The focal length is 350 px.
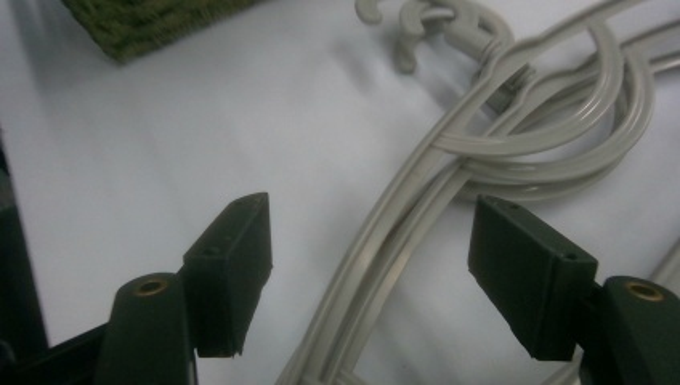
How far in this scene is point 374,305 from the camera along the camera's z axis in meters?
0.151

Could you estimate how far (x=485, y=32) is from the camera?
21.2 cm

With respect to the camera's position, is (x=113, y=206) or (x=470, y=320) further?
(x=113, y=206)

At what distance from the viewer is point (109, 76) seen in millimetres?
213

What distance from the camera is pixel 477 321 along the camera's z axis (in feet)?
0.485

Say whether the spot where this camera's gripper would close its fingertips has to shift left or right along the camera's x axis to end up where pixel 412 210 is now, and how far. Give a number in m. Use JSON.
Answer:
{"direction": "right", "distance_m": 0.025}

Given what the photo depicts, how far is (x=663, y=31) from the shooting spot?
217mm

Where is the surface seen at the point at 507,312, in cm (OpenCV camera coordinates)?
(4.1, 2.9, 8.4)

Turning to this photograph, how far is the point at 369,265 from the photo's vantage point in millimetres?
155

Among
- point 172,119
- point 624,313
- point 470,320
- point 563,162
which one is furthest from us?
point 172,119

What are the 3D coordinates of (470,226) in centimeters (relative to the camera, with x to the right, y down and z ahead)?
(6.3, 1.7, 16.6)

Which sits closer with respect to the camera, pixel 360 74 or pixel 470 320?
pixel 470 320

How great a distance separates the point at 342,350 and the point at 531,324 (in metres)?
0.084

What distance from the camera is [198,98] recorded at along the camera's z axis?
204 mm

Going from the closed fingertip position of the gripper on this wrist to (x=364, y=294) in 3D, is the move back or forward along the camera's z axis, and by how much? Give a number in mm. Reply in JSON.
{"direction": "forward", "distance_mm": 41}

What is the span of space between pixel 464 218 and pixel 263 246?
110mm

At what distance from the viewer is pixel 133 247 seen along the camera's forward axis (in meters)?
0.167

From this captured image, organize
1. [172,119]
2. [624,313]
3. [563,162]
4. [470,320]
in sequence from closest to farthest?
[624,313], [470,320], [563,162], [172,119]

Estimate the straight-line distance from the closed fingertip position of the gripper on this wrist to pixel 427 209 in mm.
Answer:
60

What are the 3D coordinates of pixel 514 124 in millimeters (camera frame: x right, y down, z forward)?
(90, -35, 178)

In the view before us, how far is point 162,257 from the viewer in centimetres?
16.5

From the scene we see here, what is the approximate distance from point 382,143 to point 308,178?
0.145 ft

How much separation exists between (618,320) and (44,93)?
0.928 feet

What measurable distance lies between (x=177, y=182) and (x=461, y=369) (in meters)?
0.160

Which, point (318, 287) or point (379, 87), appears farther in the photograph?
point (379, 87)

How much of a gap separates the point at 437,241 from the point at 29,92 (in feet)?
0.828

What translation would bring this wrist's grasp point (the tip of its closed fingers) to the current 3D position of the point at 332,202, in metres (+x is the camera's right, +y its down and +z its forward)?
(-0.012, -0.001, 0.062)
